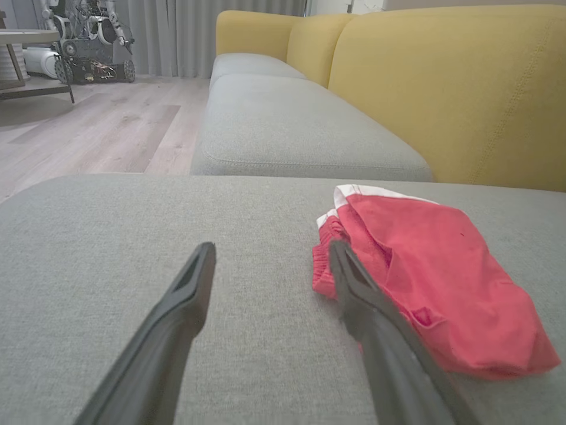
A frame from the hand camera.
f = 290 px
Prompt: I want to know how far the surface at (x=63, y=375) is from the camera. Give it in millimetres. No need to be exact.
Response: around 167 millimeters

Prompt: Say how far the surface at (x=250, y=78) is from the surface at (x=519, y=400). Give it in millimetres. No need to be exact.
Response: around 1384 millimeters

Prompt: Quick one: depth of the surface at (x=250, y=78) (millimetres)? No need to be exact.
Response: around 1318 millimeters

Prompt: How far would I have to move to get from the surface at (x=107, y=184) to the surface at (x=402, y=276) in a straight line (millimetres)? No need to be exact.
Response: around 386 millimeters

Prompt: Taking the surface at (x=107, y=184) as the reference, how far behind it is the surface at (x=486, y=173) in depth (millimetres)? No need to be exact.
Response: around 257 millimeters

